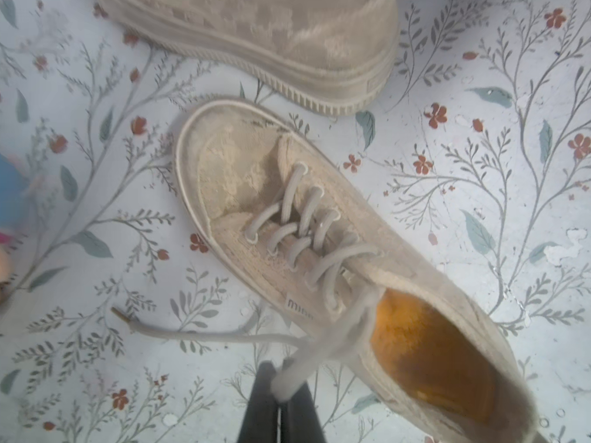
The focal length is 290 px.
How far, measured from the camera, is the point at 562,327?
0.643 ft

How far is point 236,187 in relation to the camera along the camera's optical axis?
0.182 meters

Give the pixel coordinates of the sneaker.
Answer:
[297, 232]

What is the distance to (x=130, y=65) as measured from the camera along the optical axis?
0.231 meters

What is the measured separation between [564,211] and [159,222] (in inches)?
11.18

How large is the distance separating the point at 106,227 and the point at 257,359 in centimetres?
15.2

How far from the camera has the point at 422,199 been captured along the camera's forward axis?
206 mm

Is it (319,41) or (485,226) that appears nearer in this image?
(319,41)

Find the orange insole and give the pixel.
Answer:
(428,350)

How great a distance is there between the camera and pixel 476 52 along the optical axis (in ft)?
0.676

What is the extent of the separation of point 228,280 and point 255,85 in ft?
0.456

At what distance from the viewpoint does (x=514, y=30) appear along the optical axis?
0.204 meters

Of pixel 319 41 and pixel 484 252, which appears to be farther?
pixel 484 252

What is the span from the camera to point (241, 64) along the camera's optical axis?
20.5 cm

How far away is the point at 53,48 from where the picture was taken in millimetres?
239

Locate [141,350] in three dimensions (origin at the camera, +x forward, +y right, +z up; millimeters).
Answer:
(223, -118, -92)

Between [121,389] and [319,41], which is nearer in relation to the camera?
[319,41]

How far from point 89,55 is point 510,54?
1.060ft

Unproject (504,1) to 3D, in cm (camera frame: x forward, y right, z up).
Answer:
(20.5, 14.6, 14.5)
